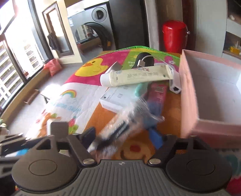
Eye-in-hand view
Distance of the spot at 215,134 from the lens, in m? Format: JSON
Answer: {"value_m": 0.10}
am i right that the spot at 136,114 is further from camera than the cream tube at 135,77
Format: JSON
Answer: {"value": false}
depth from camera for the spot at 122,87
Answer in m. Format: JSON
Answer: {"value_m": 0.21}
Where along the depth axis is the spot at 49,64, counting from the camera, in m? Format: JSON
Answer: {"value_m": 1.63}
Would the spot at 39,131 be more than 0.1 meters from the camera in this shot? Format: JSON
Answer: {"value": true}
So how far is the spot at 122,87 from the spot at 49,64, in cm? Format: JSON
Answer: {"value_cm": 203}
